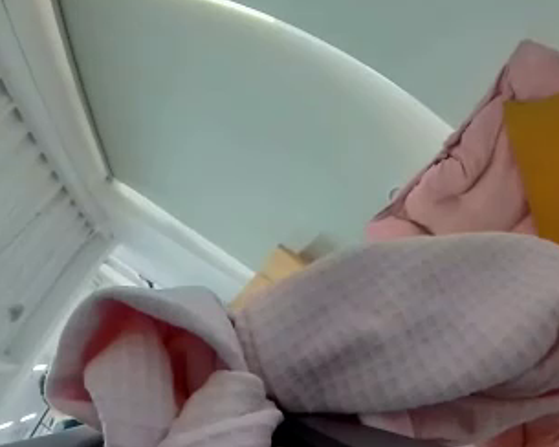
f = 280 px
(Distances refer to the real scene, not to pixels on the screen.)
For the log: distance between the spot at pixel (358, 359) and the spot at pixel (244, 372)? Reply in plain English.
Just about 0.04 m.

Quick one: depth of the spot at pixel (147, 76)? Reply in plain English.
Approximately 1.25 m.

Going by depth from the camera, is the spot at pixel (244, 372) the nearer one relative to the spot at pixel (109, 204)?
Yes

Give me the depth of the spot at pixel (191, 262). Reply in plain English.
I'd say 2.42 m.

Nearer to camera: the spot at pixel (143, 233), or the spot at pixel (131, 145)? Reply in plain English.
The spot at pixel (131, 145) is closer.

What distance separates the spot at pixel (358, 359) from the camera? Reply in plain English.
Around 0.09 m.

Distance from the spot at pixel (143, 233) to the spot at pixel (191, 262)? Reply in plain English.
About 0.55 m.

